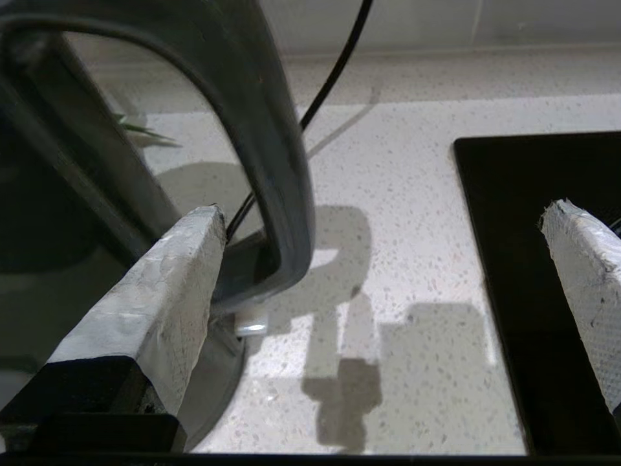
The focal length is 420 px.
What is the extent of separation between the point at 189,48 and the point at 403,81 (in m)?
0.326

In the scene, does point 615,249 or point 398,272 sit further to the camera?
point 398,272

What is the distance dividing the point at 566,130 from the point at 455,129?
9.9cm

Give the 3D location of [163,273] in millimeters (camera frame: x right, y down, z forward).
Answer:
(-32, 9, 94)

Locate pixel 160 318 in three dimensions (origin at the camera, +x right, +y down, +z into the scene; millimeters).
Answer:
(-29, 17, 84)

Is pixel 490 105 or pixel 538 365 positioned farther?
pixel 490 105

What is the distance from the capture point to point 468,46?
357 mm

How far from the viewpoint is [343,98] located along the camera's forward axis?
409 millimetres

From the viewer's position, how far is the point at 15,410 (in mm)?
68

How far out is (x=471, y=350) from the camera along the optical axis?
0.869 feet

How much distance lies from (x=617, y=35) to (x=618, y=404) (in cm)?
40.4

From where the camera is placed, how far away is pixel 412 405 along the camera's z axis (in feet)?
0.820

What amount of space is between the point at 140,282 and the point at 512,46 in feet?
1.274

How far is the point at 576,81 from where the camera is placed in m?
0.372

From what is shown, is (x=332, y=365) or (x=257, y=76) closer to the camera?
(x=257, y=76)

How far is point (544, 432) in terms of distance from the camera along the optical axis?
22.9 centimetres

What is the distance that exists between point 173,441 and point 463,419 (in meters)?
0.227

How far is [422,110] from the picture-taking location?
38.8 cm

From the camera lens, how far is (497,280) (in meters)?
0.282

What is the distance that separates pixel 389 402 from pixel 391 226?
0.433 ft

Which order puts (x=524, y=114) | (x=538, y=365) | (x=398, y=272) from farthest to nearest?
(x=524, y=114) → (x=398, y=272) → (x=538, y=365)

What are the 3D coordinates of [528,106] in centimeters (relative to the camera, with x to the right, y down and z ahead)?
(20.3, -11.8, 37.5)

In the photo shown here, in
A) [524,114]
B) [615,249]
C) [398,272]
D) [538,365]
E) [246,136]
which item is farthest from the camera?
[524,114]
